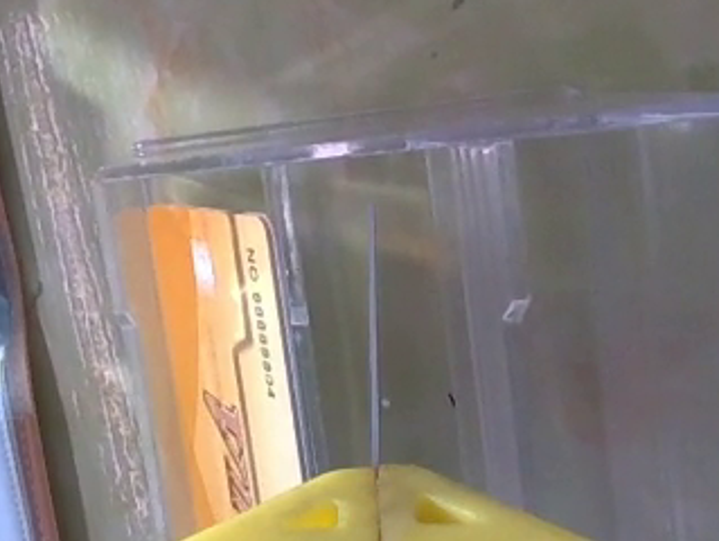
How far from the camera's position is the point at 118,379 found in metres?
0.20

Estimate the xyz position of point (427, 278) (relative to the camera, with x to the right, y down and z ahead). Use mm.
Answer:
(13, 1, 176)

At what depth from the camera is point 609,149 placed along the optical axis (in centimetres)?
16.3

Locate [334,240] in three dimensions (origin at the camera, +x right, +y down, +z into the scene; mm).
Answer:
(-5, -6, 178)

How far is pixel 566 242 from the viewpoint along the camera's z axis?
16.8 cm

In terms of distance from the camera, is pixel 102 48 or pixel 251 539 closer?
pixel 251 539

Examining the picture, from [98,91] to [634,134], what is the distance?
0.11 metres

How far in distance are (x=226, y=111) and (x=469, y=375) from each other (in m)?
0.07

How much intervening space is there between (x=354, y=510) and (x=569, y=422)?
103 millimetres

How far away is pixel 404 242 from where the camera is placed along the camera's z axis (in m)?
0.18

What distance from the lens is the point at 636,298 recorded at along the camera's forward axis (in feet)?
0.55

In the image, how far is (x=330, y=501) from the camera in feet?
0.28

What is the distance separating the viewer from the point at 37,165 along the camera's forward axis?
0.630 ft

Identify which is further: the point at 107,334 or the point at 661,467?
the point at 107,334

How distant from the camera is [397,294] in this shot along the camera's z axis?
0.18m

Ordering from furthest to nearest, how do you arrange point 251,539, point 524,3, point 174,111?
point 174,111, point 524,3, point 251,539
